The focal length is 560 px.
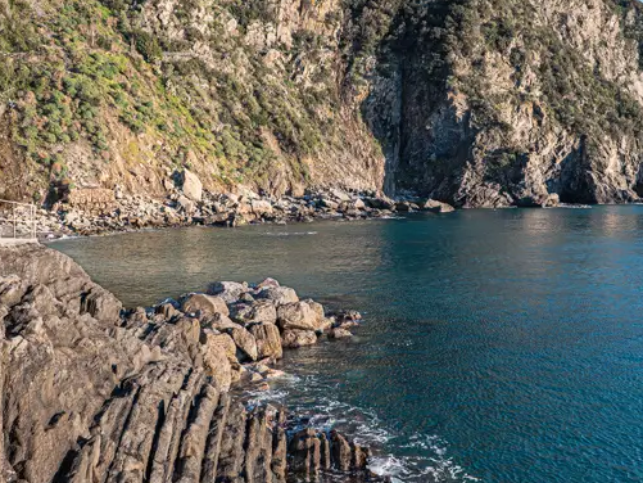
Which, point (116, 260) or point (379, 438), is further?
point (116, 260)

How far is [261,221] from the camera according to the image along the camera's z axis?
196 feet

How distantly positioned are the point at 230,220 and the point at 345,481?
4449cm

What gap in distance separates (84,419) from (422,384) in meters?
11.6

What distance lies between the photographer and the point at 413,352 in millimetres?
21681

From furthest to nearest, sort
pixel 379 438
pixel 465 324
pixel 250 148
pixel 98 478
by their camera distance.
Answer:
pixel 250 148, pixel 465 324, pixel 379 438, pixel 98 478

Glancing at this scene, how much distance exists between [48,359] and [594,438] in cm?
1365

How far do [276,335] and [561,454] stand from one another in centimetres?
1070

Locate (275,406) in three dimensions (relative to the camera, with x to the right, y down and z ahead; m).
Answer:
(-1.37, 4.77, 16.99)

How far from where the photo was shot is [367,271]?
35865 millimetres

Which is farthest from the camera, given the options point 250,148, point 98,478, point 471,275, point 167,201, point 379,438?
point 250,148

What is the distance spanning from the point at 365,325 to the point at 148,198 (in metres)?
37.3

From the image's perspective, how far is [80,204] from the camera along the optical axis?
50.7 meters

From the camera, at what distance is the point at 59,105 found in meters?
51.5

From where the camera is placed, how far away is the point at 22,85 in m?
51.4

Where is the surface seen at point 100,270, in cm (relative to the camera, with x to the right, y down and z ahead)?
(-1282, 158, 3276)

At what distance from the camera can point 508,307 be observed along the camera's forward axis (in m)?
27.8

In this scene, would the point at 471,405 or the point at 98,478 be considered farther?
the point at 471,405

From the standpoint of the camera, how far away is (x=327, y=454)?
14.1m

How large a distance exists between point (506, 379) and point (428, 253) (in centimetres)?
2337

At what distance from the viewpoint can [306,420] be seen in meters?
16.3

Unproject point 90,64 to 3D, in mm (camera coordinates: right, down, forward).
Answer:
(-24192, -18528, 57026)

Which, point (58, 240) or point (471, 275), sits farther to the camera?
point (58, 240)
